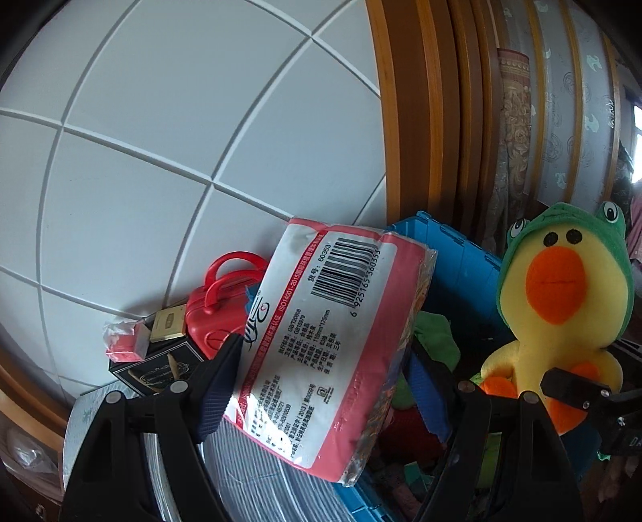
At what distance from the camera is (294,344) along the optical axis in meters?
0.095

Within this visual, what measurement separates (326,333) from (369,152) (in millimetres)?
660

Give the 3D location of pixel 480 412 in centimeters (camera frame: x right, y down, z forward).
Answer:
(5.3, 4.6, 5.9)

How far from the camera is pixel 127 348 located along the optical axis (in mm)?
419

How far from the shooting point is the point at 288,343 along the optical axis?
0.097 meters

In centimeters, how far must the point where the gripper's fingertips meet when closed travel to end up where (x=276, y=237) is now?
54.5

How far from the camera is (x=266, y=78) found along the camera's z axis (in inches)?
16.10

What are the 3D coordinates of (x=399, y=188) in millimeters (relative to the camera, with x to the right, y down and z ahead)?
(207, -220, 601)

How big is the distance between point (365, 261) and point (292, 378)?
0.056 meters

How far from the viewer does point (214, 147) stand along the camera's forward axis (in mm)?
451

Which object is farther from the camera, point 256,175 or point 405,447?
point 256,175

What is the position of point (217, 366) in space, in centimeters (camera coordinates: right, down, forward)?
(-4.2, 3.8, 8.9)

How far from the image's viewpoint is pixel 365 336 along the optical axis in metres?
0.090

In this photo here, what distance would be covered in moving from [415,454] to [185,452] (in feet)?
1.215

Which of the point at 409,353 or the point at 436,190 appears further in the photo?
the point at 436,190

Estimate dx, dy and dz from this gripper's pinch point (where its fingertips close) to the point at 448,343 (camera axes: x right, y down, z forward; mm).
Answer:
(247, 103, 287)

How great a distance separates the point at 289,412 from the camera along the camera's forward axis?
8.4 centimetres

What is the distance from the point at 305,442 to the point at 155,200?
22.07 inches

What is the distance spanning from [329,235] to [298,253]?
1.7cm

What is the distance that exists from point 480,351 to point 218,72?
2.622ft

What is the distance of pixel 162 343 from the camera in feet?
1.601

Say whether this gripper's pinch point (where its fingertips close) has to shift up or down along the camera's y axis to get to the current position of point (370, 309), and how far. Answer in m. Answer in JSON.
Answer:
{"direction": "up", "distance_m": 0.020}

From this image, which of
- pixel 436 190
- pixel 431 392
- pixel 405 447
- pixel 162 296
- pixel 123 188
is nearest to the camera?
pixel 431 392

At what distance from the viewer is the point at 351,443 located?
0.249 feet

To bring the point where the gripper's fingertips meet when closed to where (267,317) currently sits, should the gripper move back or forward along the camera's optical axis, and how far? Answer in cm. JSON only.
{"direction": "back", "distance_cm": 2.5}

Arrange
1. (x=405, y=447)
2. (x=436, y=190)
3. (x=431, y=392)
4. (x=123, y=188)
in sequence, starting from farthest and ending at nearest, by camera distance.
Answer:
(x=436, y=190) → (x=123, y=188) → (x=405, y=447) → (x=431, y=392)

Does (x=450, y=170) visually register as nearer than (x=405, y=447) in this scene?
No
